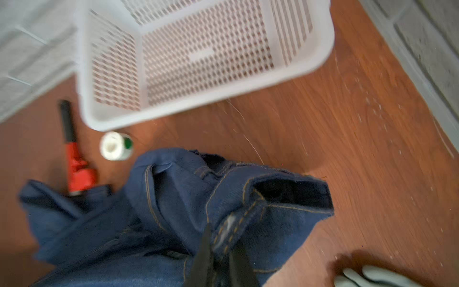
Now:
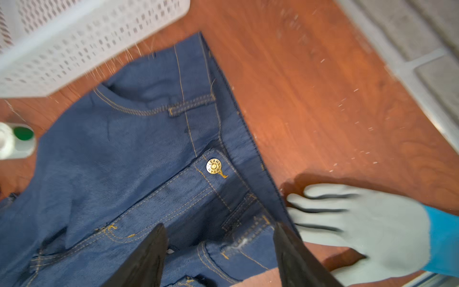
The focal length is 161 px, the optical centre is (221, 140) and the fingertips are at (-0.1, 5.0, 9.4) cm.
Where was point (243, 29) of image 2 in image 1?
[326, 106]
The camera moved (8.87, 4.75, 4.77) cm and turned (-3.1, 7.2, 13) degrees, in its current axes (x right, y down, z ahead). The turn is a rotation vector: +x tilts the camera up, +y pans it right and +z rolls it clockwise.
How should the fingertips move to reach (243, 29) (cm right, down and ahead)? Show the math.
In image 1: (326, 106)
Lens distortion: small, but non-square pixels can throw off triangulation
Depth ~ 22.9 cm
Right of the camera ~ 3.1 cm
Down from the camera ~ -14.8 cm
From the fingertips = (right, down, depth) - fingertips = (3.1, -14.8, 22.9) - (-0.1, 5.0, 9.4) = (3.2, -19.8, 13.5) cm
Between the fingers? no
